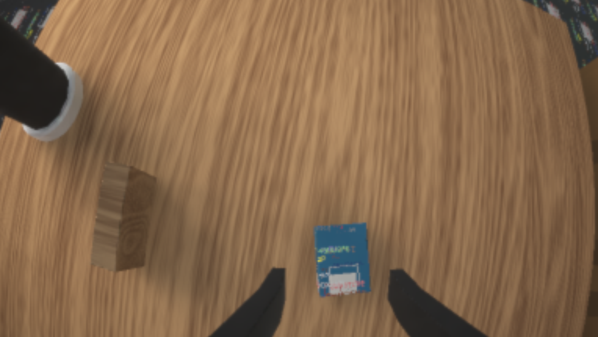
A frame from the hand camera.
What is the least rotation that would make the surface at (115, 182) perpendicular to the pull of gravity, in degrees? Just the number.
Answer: 0
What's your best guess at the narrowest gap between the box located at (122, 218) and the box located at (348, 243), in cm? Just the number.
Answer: 14.9
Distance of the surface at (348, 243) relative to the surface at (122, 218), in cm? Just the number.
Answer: 17.9
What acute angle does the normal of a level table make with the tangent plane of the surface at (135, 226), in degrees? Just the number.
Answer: 0
